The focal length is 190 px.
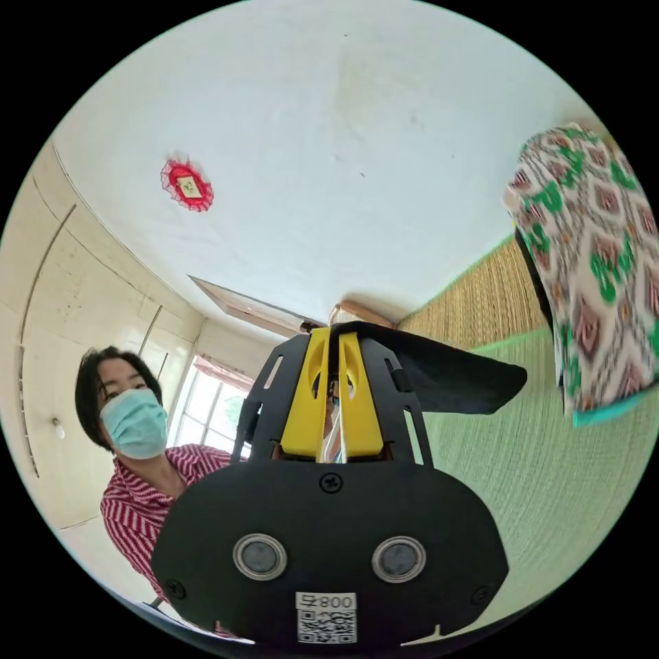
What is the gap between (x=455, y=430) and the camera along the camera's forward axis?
40.3cm

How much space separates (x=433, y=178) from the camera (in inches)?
12.14

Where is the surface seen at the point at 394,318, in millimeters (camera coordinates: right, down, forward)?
(362, -89, 1066)

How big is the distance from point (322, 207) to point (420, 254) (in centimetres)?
34.2

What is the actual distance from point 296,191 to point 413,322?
759 millimetres

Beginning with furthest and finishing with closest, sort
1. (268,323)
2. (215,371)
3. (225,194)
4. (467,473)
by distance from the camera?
(215,371) → (268,323) → (225,194) → (467,473)

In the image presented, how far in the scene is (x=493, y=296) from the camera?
15.88 inches

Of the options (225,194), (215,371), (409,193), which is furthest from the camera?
(215,371)

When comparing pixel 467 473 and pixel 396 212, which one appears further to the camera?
pixel 396 212

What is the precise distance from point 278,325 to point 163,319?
1.909m

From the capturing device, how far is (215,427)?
328.1 centimetres

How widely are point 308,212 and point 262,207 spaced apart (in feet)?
0.557

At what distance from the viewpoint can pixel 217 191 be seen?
486 millimetres

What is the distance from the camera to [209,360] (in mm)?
3226

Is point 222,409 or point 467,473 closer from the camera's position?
point 467,473

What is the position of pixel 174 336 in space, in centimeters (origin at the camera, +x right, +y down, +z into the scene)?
(-269.7, 2.8, 262.7)

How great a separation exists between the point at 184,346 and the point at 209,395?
115.2 centimetres

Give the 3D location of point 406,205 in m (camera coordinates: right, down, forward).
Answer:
(0.193, -0.333, 0.409)

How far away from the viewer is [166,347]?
98.79 inches

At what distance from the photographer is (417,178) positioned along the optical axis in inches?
12.81

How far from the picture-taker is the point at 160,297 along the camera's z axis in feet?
6.852

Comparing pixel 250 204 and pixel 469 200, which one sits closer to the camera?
pixel 469 200

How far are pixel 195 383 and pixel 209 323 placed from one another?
131.7 centimetres
